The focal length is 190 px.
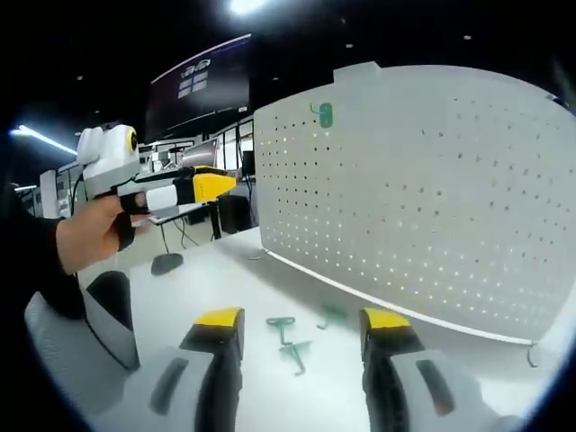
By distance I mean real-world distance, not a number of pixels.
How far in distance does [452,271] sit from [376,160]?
0.636ft

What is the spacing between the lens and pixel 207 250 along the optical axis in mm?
517

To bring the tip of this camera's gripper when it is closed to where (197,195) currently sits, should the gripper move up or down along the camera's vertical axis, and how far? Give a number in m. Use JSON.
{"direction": "up", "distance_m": 0.081}

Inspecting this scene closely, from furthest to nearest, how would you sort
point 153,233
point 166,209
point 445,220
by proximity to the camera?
point 153,233 > point 445,220 > point 166,209

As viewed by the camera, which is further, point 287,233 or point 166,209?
point 287,233

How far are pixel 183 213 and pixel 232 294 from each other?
0.396 metres

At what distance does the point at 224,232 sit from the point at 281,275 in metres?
2.674

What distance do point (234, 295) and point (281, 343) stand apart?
0.477 feet

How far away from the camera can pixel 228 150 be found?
15.376 ft

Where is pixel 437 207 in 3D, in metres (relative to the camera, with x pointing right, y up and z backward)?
(0.179, 0.017, -0.200)

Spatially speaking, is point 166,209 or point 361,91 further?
point 361,91

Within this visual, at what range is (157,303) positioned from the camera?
277mm

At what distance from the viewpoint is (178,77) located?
1.692 ft

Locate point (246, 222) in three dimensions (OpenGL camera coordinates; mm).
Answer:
(-763, -28, -2643)

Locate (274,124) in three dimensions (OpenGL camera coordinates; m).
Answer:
(-0.055, 0.206, -0.369)

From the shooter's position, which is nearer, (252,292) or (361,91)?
(361,91)

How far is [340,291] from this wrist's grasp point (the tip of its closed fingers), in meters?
0.236

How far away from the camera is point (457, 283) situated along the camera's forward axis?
0.191 metres

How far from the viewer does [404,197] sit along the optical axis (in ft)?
0.756

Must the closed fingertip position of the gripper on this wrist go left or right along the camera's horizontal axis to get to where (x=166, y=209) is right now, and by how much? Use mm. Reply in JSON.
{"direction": "left", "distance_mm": 149}

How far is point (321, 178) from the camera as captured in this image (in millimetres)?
322

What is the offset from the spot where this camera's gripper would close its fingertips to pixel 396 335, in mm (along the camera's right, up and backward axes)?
(28, 8, 67)

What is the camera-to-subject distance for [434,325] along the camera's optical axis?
216 millimetres

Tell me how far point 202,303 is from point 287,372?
0.208 m

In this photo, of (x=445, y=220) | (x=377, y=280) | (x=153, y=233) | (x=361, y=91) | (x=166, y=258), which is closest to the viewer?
(x=445, y=220)

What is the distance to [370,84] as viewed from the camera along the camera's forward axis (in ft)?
0.694

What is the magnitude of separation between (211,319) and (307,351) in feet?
0.601
